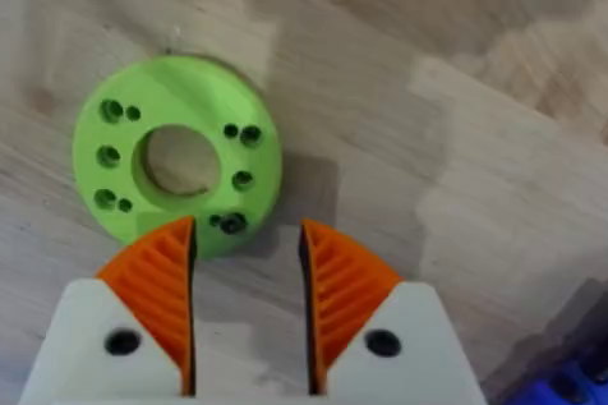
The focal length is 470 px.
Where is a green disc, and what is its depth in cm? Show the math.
Position in the image: (174, 90)
Opposite edges: (76, 133), (280, 173)
Span in the image = sqrt((280 - 76)^2 + (173 - 133)^2) = 208 px
True span ≈ 8.7 cm
Depth = focal length * true span / span in the image = 470 * 8.7 / 208 = 19.7 cm
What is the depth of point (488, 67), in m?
0.199
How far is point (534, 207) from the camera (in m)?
0.221
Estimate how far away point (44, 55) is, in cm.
20.3
